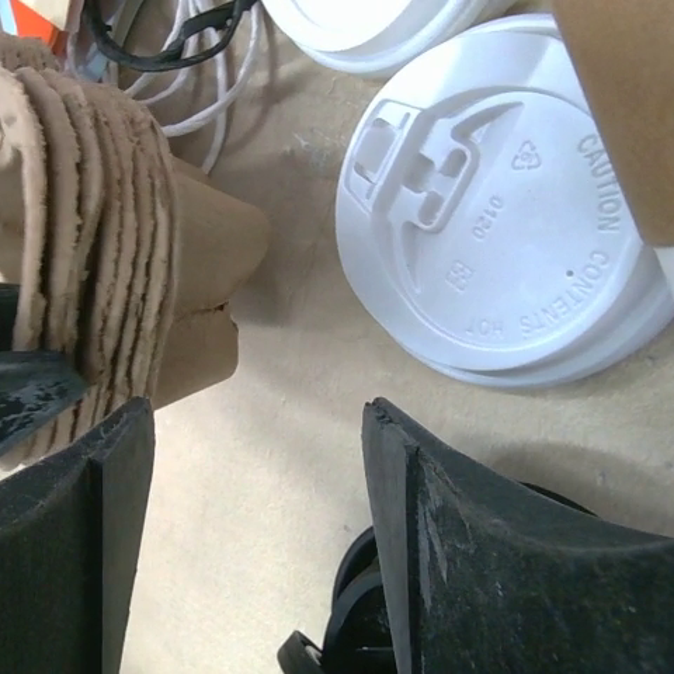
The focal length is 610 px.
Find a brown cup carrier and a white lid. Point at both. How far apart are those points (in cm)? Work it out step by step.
Brown cup carrier: at (84, 218), depth ≈ 13.9 cm
White lid: at (503, 270), depth ≈ 14.3 cm
Difference across the image ≈ 9.8 cm
Depth difference = 14.3 - 13.9 = 0.4 cm
Distance = √(difference across the image² + depth difference²) = √(9.8² + 0.4²) = 9.8 cm
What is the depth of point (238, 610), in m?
0.275
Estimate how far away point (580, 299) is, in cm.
13.0
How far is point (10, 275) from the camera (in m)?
0.213
